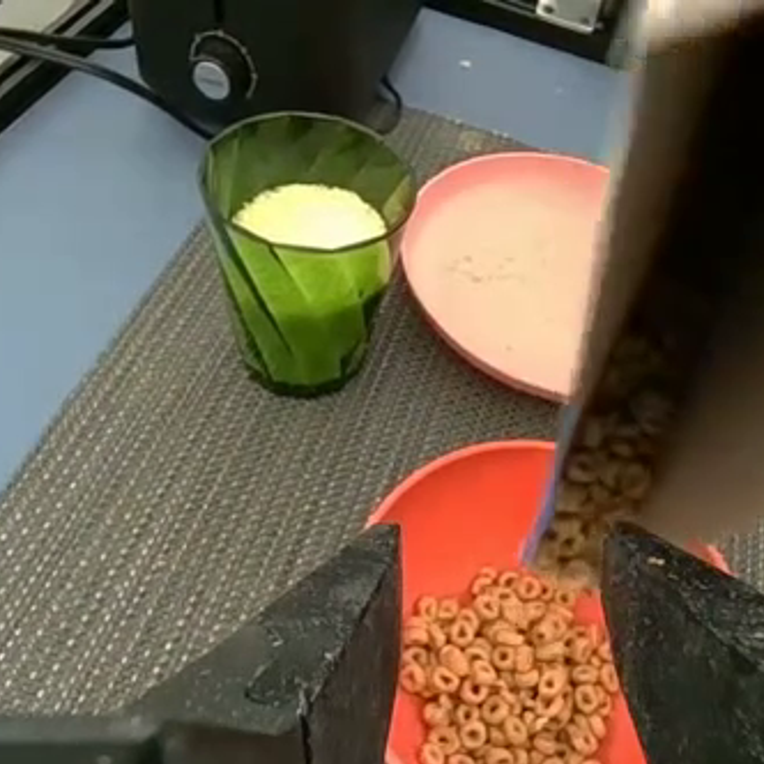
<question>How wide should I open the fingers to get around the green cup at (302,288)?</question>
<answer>3.0 inches</answer>
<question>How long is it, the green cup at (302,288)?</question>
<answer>4.8 inches</answer>
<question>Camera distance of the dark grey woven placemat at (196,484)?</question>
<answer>13.4 inches</answer>
